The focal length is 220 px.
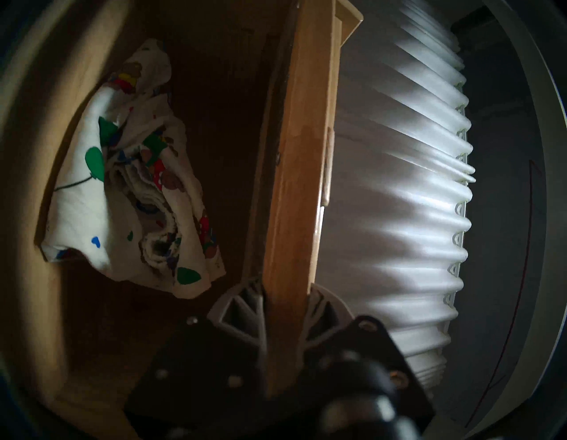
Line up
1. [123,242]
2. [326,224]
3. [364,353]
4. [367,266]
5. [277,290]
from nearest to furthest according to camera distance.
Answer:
[364,353] → [277,290] → [123,242] → [326,224] → [367,266]

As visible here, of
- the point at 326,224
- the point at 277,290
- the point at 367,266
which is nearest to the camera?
the point at 277,290

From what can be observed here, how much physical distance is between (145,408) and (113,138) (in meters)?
0.192

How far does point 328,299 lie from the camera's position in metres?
0.094

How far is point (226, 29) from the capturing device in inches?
8.17

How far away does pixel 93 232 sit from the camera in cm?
13.3

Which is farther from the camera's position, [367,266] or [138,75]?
[367,266]

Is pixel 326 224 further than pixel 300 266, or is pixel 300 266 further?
pixel 326 224

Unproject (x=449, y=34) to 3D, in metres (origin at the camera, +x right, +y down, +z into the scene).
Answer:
(1.574, -1.710, 1.472)

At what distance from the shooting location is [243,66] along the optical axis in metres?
0.263

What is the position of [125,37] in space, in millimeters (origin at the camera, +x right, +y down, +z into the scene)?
(-145, -170, 156)

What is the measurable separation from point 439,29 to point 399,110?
1228 millimetres

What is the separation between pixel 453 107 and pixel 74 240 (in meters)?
2.297

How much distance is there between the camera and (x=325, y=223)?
44.36 inches

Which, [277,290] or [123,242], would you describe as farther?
[123,242]

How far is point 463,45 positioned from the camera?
1.498m

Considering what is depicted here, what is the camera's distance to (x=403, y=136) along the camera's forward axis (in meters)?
1.256

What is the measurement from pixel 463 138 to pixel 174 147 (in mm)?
2165

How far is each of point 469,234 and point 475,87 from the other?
1308mm

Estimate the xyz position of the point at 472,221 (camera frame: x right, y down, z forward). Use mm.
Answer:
(1485, 27, 1457)

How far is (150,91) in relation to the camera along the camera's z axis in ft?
0.649

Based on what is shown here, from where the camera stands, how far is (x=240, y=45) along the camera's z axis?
230mm

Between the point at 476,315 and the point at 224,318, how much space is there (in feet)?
6.724
